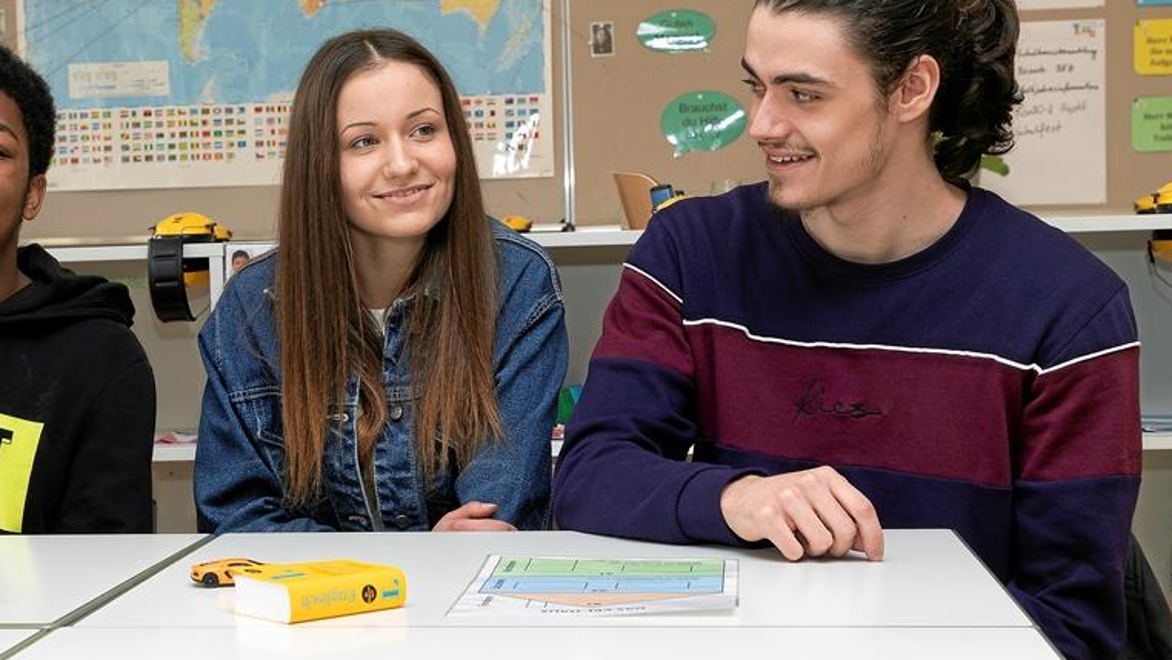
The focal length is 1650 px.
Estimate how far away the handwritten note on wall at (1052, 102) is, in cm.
303.5
